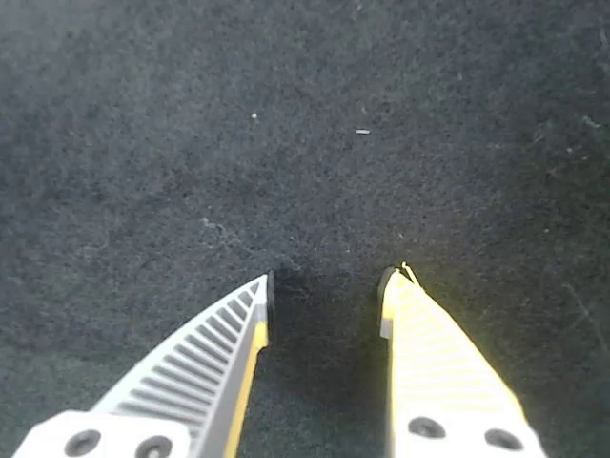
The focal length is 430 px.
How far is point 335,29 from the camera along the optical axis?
99mm

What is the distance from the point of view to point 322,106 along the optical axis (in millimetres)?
104

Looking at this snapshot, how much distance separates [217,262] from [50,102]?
2.21 inches

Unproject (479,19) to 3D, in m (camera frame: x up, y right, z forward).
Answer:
(0.046, 0.042, 0.098)

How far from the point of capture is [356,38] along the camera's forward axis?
100mm

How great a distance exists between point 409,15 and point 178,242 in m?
0.08

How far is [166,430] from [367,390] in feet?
0.24

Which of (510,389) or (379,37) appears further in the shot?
(510,389)

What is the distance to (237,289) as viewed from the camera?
11.8cm

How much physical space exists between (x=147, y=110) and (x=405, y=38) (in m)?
0.06

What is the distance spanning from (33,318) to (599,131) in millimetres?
155

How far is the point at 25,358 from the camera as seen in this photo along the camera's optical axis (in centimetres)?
12.4

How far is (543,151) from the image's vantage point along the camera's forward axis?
0.11 meters

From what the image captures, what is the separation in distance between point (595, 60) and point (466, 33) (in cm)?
3.1

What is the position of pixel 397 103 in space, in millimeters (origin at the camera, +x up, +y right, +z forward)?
(29, 25, 104)

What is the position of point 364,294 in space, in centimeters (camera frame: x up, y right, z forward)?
(-1.9, 1.9, 11.7)

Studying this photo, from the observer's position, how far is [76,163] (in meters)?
0.11

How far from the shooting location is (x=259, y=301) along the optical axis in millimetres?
104

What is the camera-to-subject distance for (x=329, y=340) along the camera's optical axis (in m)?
0.12
